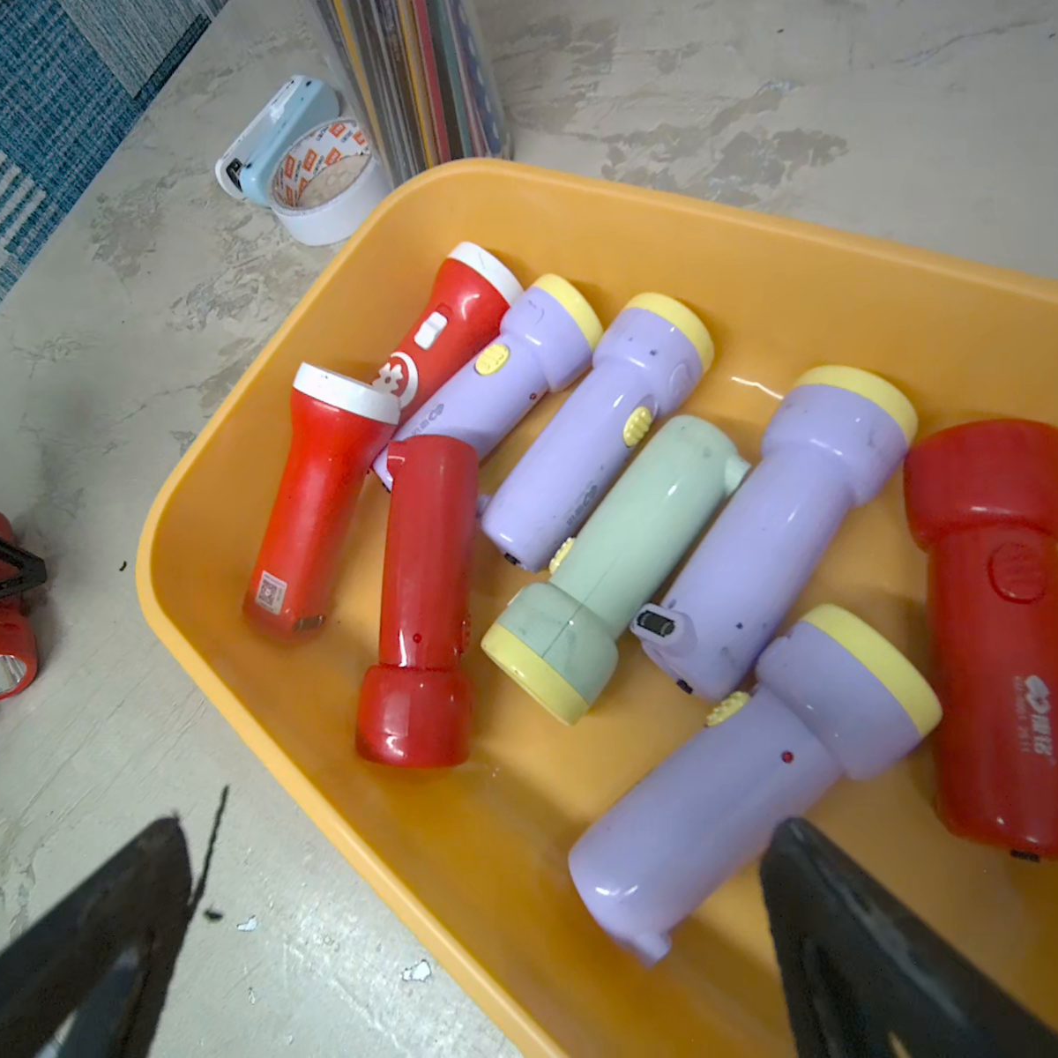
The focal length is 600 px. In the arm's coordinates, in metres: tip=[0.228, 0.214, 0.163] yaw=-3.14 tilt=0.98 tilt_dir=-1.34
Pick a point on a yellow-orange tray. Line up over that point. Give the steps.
Yellow-orange tray: at (834, 275)
Where the gripper would land: (598, 860)
Gap right in the image ~ 0.105 m
Gap up in the image ~ 0.176 m
Image right, in the arm's axes = (cos(yaw), sin(yaw)) = (cos(-3.14), sin(-3.14)) = (-1.000, -0.002)
Image up, in the arm's axes = (-sin(yaw), cos(yaw)) = (0.002, -1.000)
Move = gap right * image right + gap up * image up = 0.105 * (-1.000, -0.002) + 0.176 * (0.002, -1.000) = (-0.105, -0.176) m
Goal = tip + move = (0.228, 0.214) + (-0.105, -0.176) = (0.123, 0.038) m
Distance to move = sqrt((-0.105)**2 + (-0.176)**2) = 0.205 m
Lined up to begin with (within 0.02 m)? 0.205 >= 0.02, so no
